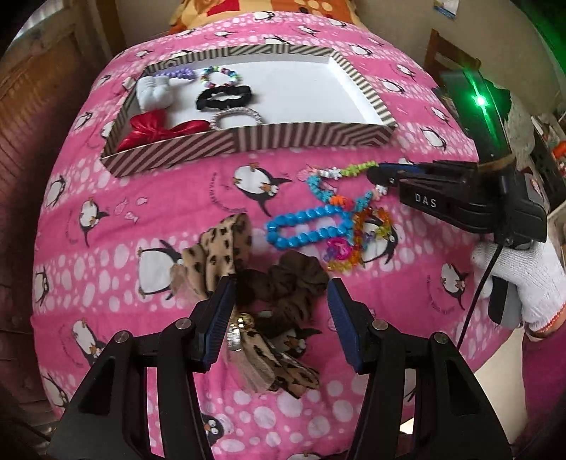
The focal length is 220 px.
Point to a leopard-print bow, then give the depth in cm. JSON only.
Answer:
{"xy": [219, 247], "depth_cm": 14.1}

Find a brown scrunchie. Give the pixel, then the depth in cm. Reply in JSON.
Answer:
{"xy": [294, 279], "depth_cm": 15.7}

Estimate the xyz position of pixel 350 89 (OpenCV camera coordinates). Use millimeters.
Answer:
(108, -218, 270)

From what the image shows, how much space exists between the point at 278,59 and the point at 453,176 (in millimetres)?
327

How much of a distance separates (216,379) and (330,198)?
184mm

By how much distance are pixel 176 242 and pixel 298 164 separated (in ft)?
0.45

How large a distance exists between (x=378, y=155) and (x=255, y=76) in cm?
21.6

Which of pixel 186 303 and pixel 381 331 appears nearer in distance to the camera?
pixel 381 331

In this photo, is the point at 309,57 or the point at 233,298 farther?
the point at 309,57

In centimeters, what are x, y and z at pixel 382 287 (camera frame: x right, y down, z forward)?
(9.0, 4.9, 17.2)

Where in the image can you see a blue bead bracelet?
(300, 230)

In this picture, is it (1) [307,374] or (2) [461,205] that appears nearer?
(2) [461,205]

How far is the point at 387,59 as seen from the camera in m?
0.34

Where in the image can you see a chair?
(449, 59)

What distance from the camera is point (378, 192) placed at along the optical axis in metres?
0.21

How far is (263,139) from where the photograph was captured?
0.649ft

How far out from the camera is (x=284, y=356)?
0.12 m

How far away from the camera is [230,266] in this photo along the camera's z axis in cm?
13.6

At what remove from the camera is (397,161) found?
231 millimetres

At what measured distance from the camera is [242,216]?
0.477 feet

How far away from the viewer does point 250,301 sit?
15.0cm
